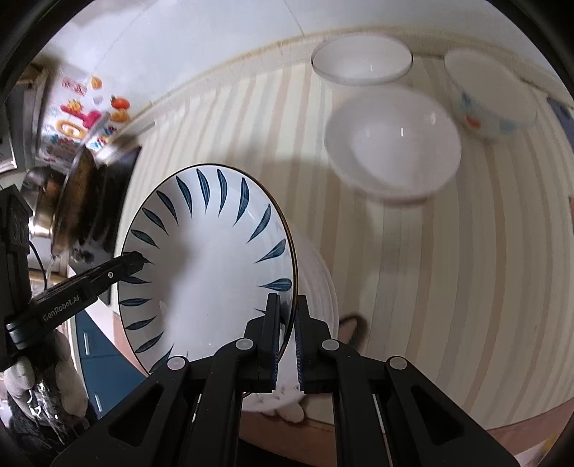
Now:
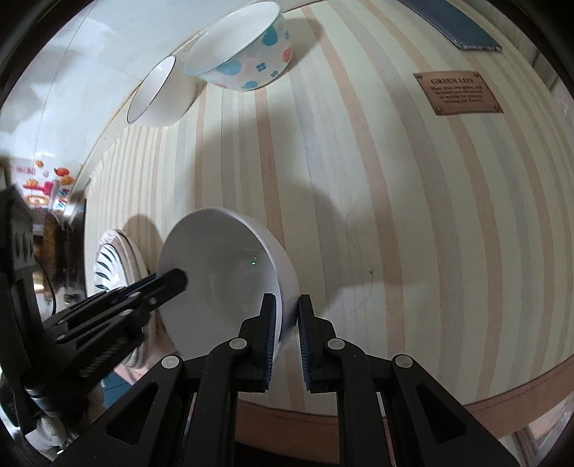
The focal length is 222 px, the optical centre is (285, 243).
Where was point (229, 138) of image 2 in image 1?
[469, 178]
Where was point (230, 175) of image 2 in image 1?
[472, 220]
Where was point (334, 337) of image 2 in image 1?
on the gripper
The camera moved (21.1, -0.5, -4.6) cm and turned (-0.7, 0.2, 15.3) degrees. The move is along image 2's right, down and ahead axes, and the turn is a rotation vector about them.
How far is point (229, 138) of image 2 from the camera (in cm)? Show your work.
Same point in image 1: (469, 178)
Lens distortion: too large to triangulate
Estimated depth ≈ 19.9 cm
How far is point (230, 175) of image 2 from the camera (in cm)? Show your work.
Same point in image 1: (472, 220)
Lens distortion: too large to triangulate
Estimated depth ≈ 19.6 cm
